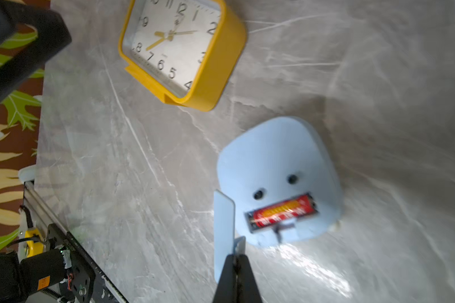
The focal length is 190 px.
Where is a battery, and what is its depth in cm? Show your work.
Position in the image: (297, 207)
Opposite edges: (248, 221), (314, 202)
Apparent span = sqrt((314 - 248)**2 + (221 - 202)**2) = 69 px
Real span ~ 5.5 cm
Depth = focal length * real span / apparent span = 190 * 5.5 / 69 = 15.1 cm
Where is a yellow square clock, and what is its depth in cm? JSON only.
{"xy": [182, 42], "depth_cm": 20.7}
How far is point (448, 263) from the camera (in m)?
0.130
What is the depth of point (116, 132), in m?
0.320
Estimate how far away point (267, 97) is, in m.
0.191
